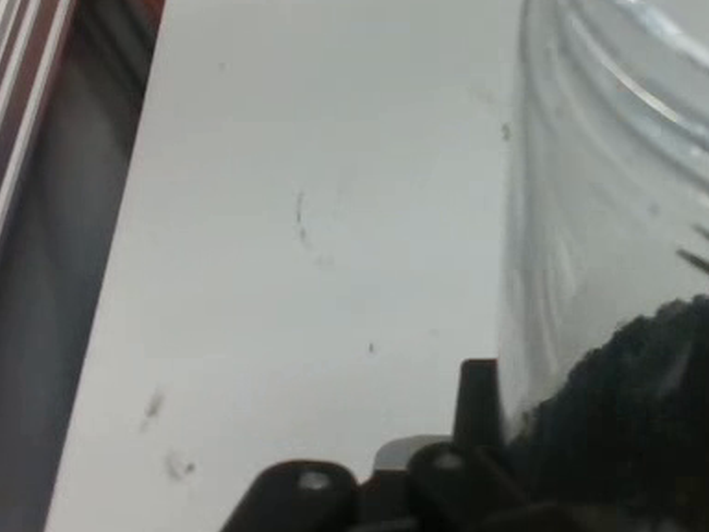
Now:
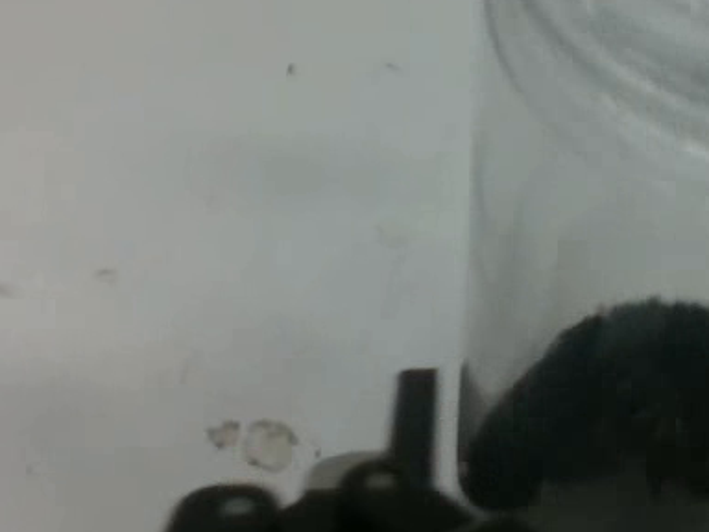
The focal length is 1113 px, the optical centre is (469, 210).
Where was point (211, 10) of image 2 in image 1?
[315, 312]
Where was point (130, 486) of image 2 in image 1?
out of view
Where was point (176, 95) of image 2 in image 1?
[303, 383]
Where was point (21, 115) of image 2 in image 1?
[213, 418]
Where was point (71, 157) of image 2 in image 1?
[248, 444]
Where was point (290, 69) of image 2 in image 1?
[371, 348]
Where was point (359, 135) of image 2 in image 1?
[420, 391]
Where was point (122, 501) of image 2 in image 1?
out of view
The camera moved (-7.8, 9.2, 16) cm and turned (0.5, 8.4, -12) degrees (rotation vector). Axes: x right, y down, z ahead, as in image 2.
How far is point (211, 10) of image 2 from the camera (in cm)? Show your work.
Match in image 1: (315, 312)
Lens distortion: small
Without the rotation = (315, 312) rotated by (-0.5, -8.4, 12) degrees = (125, 272)
Shift in y = 272 - 10 = 262 px
Pixels from centre = 272 - 210 = 62 px
Depth = (focal length × move down - pixels from centre × move ahead) / shift = (1113 × 9.2 - 62 × 16) / 262 = (10239.6 - 992) / 262 = 9247.6 / 262 = 35.3 cm
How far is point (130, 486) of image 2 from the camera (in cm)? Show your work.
Match in image 1: out of view, so can't triangulate
Depth ≈ 25.0 cm
